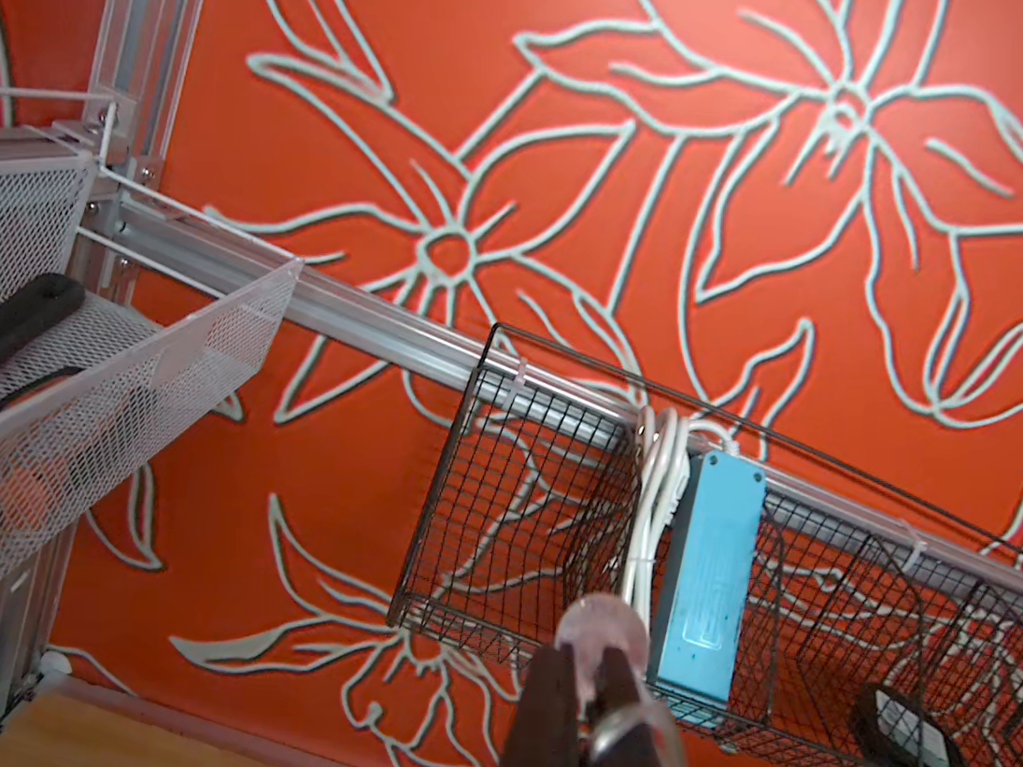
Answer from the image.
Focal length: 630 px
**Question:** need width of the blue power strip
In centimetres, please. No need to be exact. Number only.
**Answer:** 6

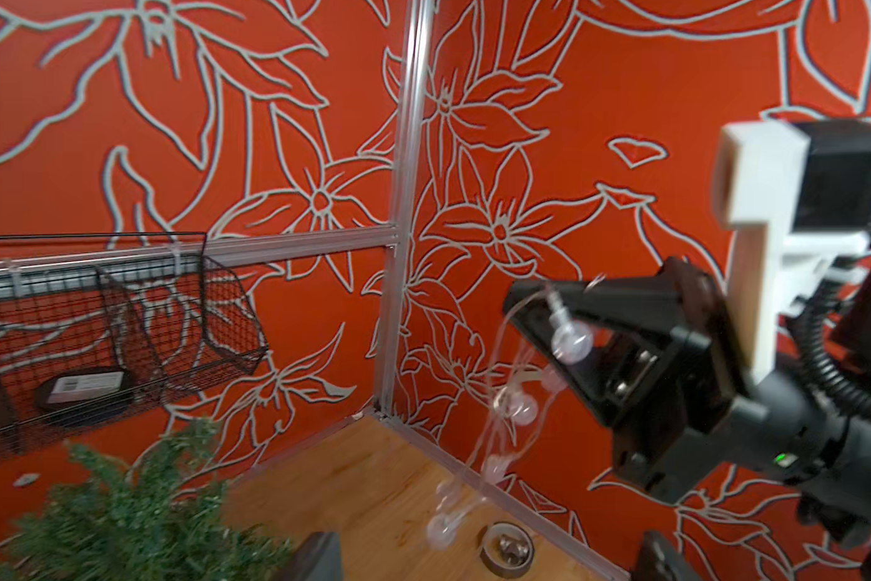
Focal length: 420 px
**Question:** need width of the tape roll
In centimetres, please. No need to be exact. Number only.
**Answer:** 9

